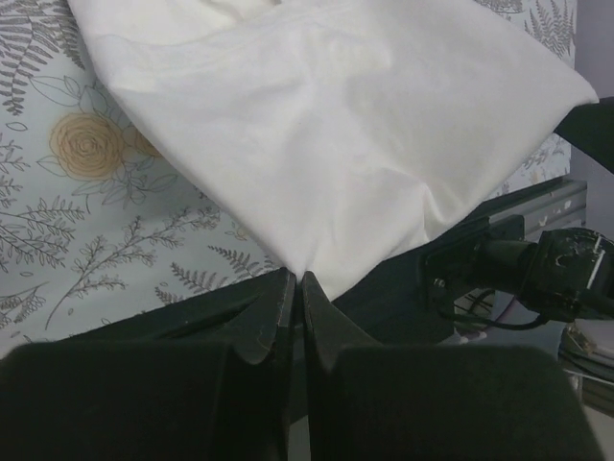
[request] checking depth order, the spot at (301, 41) or the spot at (602, 203) nearer the camera?
[reply] The spot at (301, 41)
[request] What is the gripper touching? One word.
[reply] Cloth
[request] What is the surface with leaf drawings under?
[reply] Under the white fabric
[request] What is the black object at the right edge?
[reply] It looks like part of another robot arm.
